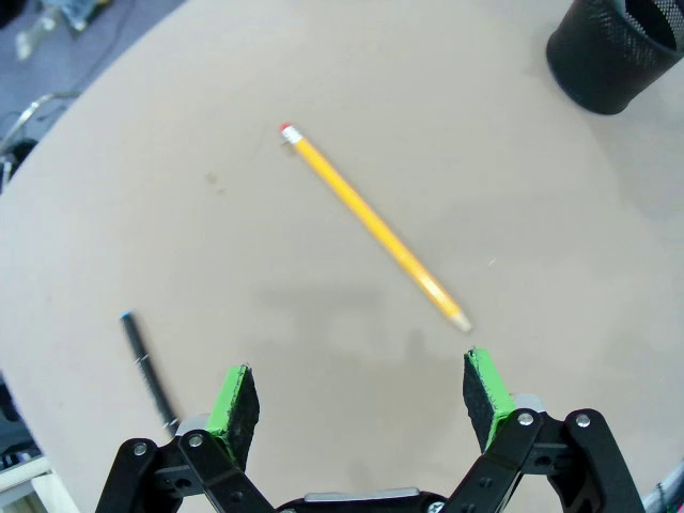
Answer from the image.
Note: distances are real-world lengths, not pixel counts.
[INFO] Euclidean distance the spot at pixel (74, 311) to the spot at pixel (301, 145): 23 cm
[INFO] Euclidean distance the spot at pixel (650, 437) to the spot at pixel (271, 412): 29 cm
[INFO] Euclidean distance the spot at pixel (330, 387) to the spot at pixel (439, 136): 18 cm
[INFO] camera depth of the spot at pixel (650, 437): 21 cm
[INFO] the spot at pixel (74, 311) camera range: 27 cm
[INFO] the spot at pixel (301, 145) camera distance: 25 cm
[INFO] camera range to the spot at pixel (439, 136): 24 cm
